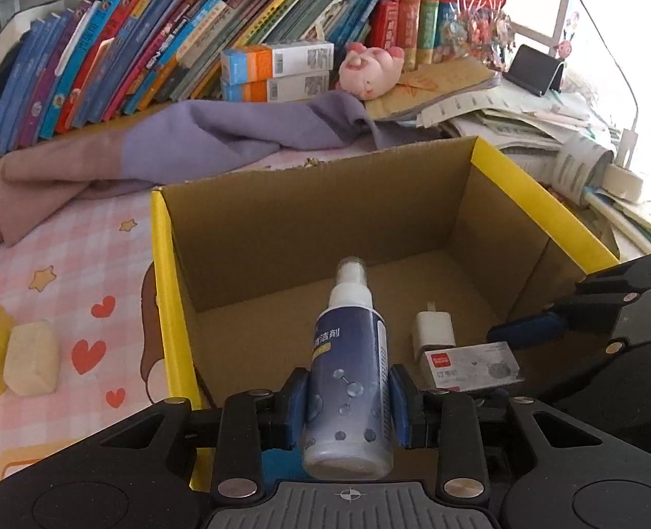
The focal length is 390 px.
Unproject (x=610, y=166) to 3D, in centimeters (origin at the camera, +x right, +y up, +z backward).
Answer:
(32.2, 11.7, -34.3)

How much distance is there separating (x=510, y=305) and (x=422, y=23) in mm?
540

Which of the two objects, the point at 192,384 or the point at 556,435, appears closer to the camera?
the point at 556,435

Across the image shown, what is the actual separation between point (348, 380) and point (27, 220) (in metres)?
0.445

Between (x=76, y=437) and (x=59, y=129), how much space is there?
462 mm

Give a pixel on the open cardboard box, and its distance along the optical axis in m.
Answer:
[299,215], 0.264 m

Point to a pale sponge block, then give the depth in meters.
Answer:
[33, 357], 0.225 meters

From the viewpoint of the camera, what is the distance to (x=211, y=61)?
48.1 cm

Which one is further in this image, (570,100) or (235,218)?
(570,100)

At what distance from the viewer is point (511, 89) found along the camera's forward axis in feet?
1.531

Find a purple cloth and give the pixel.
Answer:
(227, 132)

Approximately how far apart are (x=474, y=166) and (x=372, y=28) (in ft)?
1.218

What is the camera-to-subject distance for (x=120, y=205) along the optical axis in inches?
15.69

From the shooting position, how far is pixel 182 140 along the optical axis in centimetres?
40.7

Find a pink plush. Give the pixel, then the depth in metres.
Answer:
(372, 67), 0.455 metres

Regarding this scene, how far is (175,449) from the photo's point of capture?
73mm

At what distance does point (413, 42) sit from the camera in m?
0.589

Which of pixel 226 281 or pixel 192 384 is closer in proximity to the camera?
pixel 192 384

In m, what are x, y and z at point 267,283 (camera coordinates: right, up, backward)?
(-0.045, -0.015, -0.300)

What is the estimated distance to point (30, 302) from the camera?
29.7 cm

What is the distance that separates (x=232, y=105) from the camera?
446 mm
